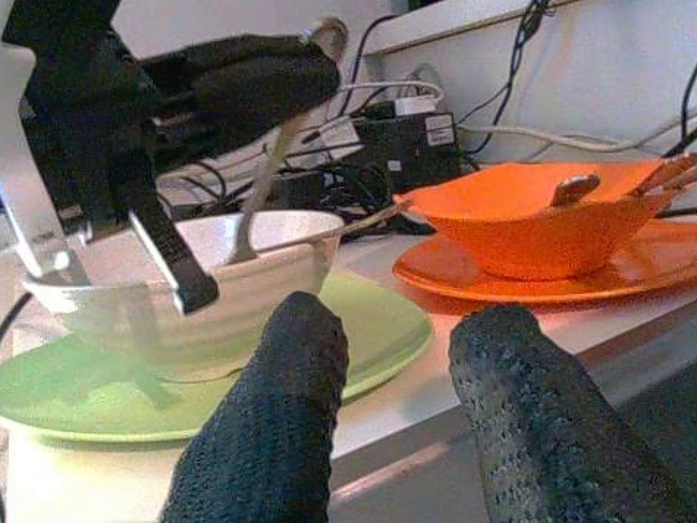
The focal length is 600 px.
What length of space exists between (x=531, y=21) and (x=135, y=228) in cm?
45.6

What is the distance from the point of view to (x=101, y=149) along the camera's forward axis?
0.177 metres

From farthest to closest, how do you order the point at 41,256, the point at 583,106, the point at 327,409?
the point at 583,106 → the point at 41,256 → the point at 327,409

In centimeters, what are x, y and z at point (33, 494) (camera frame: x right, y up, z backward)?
(-11.8, -8.7, -22.0)

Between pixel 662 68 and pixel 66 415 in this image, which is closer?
pixel 66 415

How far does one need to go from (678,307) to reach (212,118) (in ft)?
0.860

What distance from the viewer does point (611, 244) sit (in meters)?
0.351

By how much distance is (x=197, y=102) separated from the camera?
0.202 meters

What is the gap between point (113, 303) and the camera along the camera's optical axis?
230 mm

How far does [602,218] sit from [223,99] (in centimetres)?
22.2

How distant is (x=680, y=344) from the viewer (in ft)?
0.917

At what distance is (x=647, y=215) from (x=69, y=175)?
0.981 ft

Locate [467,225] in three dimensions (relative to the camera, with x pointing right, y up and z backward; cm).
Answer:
(7.1, 2.1, -35.0)

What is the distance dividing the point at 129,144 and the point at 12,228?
0.041m

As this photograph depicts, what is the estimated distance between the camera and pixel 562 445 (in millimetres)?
65

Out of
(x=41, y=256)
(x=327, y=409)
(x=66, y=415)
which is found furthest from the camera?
(x=66, y=415)

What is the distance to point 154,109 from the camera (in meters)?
0.190

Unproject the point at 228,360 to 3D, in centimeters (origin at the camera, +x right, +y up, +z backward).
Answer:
(-5.6, -4.6, -27.7)

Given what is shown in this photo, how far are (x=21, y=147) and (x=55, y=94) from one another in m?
0.016

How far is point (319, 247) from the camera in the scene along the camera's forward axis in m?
0.270

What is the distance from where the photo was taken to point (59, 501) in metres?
0.212

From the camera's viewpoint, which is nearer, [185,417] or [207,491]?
[207,491]

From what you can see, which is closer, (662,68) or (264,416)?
(264,416)
